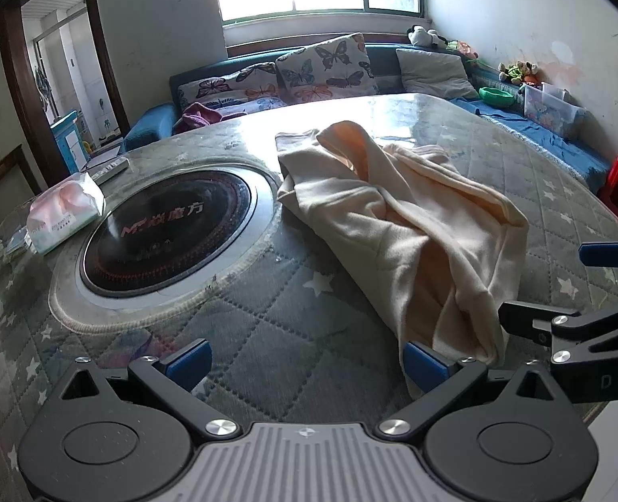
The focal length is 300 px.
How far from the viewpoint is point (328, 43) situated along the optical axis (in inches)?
62.10

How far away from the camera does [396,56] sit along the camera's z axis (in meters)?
1.779

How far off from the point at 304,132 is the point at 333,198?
10.55 inches

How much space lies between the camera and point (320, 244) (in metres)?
0.262

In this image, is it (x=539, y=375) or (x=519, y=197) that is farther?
(x=519, y=197)

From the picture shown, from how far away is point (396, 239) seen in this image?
199 mm

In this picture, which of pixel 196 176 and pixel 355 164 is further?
pixel 196 176

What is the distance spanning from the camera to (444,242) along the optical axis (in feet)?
0.562

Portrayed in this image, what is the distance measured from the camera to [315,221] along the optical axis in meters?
0.226

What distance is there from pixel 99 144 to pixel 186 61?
2.666 m

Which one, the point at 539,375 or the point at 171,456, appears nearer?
the point at 171,456

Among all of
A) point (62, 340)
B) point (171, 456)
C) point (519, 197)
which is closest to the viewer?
point (171, 456)

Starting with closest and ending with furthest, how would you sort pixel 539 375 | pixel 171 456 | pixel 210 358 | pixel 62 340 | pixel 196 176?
1. pixel 171 456
2. pixel 539 375
3. pixel 210 358
4. pixel 62 340
5. pixel 196 176

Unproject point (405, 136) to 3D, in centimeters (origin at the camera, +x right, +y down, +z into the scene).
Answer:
(15.3, -18.5, 43.5)

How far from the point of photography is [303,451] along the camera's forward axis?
5.2 cm

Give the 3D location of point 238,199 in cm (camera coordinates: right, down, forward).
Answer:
(-8.3, -6.1, 34.0)

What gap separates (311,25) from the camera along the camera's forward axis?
2.087m

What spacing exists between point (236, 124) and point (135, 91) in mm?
1641

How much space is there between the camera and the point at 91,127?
301.0 centimetres

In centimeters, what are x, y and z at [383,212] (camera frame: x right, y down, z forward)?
(6.0, -3.2, 23.6)

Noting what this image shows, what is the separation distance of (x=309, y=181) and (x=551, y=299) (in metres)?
0.261

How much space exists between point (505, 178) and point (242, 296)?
36.1cm

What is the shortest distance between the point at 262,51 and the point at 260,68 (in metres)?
0.514
